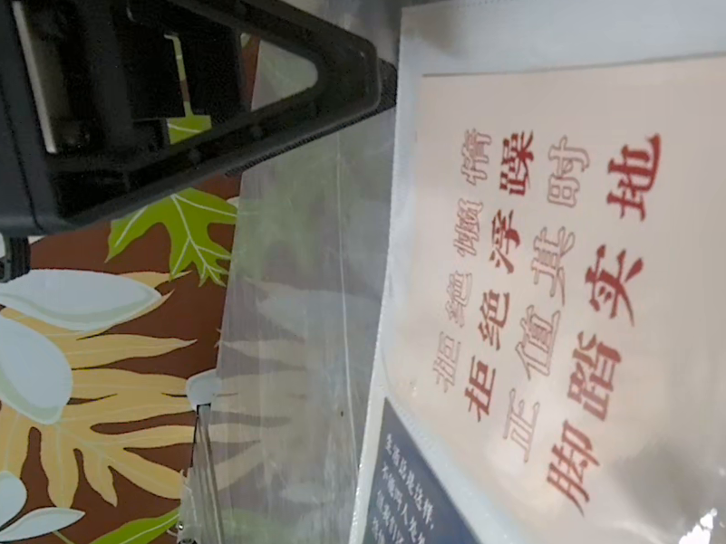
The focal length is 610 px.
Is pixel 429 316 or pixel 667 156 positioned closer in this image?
pixel 667 156

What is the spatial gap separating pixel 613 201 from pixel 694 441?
1.63 inches

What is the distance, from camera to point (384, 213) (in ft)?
0.677

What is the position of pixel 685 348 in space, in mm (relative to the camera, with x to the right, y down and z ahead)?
(48, 11, 83)

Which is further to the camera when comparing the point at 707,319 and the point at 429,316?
the point at 429,316

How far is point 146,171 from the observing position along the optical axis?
17.3 cm

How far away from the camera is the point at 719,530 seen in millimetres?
74

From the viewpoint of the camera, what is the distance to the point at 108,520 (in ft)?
2.280

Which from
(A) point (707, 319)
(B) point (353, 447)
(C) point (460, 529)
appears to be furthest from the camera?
(B) point (353, 447)

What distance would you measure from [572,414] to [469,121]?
0.075 meters

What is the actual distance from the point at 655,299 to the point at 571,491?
1.59 inches

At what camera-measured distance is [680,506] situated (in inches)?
3.21

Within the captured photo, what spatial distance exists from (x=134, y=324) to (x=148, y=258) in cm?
6.0

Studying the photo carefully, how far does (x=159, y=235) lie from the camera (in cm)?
61.1

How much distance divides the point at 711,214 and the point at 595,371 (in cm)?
3.5

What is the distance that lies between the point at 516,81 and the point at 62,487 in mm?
659

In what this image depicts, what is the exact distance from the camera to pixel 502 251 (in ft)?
0.446

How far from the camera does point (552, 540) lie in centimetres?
11.3

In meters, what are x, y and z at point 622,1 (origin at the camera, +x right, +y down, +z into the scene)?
(0.045, -0.044, 0.103)

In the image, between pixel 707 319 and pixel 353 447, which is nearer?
pixel 707 319

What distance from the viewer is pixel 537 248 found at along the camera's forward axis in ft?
0.401

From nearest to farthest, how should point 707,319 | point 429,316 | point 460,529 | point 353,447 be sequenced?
point 707,319
point 460,529
point 429,316
point 353,447

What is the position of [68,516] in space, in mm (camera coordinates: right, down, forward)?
(-271, 226, 684)
